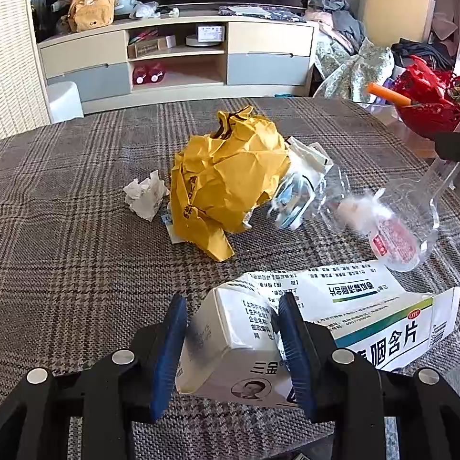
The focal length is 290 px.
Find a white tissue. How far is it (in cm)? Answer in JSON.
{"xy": [144, 197], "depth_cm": 27.7}
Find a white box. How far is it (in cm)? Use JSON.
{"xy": [232, 358], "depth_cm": 9.7}
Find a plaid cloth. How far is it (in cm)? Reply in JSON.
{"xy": [23, 259], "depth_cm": 25.1}
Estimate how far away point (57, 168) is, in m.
0.362
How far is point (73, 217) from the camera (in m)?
0.296
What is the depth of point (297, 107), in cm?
51.7
